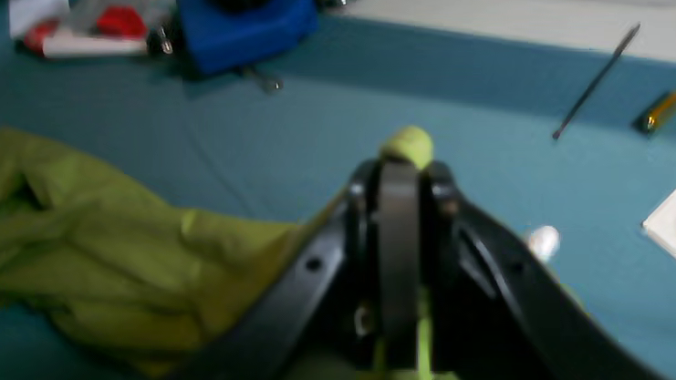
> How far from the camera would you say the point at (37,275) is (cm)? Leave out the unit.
40.5
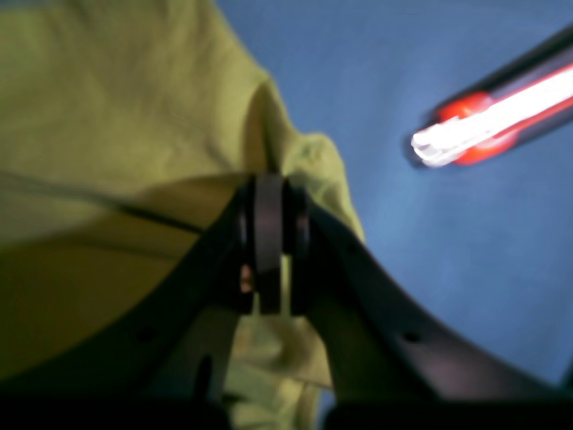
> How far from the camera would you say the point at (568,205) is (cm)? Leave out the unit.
18.5
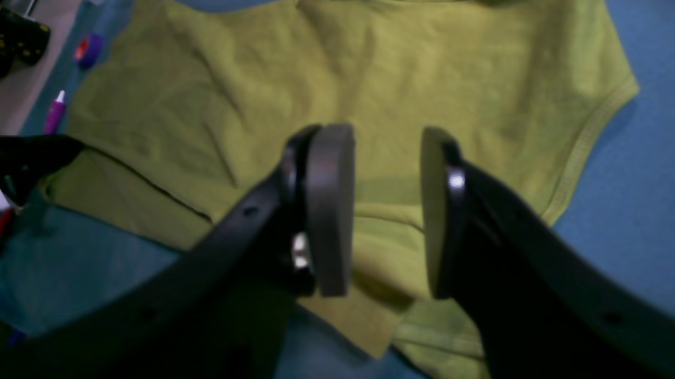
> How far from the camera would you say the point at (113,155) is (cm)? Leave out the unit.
47.8
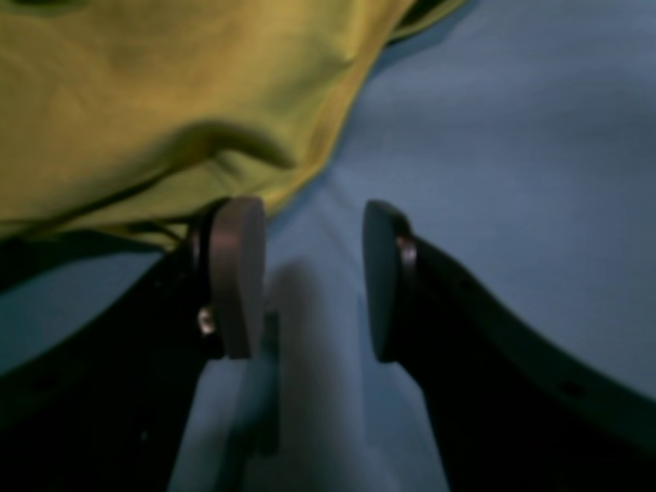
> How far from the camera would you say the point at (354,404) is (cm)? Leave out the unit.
13.0
